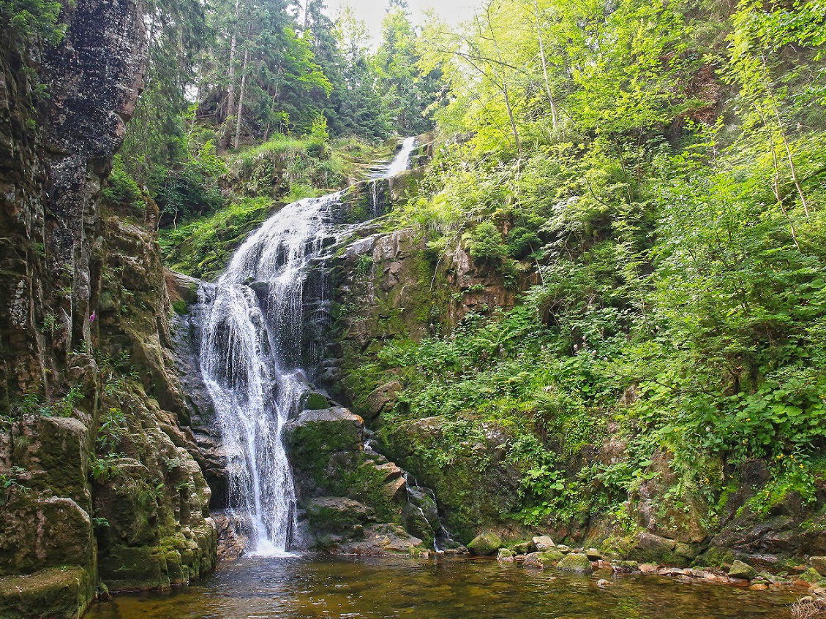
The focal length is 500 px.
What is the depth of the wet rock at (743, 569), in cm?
639.1
